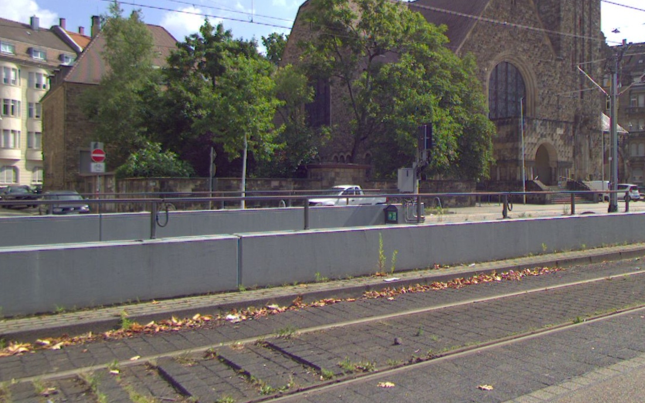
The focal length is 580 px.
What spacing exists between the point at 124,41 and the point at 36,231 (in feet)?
120

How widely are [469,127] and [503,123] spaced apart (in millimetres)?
9977

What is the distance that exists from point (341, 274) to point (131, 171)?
26852mm

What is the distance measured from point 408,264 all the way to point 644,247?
585 cm

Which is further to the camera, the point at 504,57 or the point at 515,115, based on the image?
the point at 504,57

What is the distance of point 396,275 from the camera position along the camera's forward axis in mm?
7912

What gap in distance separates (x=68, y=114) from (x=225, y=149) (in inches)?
806

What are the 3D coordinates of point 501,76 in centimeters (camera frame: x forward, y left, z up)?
(5055, -1622, 1087)

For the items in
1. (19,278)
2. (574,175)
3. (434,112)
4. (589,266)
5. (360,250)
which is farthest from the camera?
(574,175)

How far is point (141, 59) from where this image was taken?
4531 cm

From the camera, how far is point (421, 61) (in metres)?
37.3

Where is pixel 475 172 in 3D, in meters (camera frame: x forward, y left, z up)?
(39.01, -10.66, 1.91)

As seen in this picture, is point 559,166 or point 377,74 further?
point 559,166

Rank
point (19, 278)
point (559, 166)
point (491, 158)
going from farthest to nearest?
point (559, 166)
point (491, 158)
point (19, 278)

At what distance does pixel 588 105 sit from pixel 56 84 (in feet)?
162

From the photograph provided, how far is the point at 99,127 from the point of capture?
44.7 meters

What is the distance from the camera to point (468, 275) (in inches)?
331

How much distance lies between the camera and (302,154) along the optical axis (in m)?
33.8

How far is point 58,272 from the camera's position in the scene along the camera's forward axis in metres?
6.17

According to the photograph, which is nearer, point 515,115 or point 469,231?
point 469,231

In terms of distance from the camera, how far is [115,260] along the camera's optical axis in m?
6.45

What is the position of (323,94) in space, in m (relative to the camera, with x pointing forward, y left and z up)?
(55.42, -0.25, 9.92)

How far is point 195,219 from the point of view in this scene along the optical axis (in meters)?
15.1
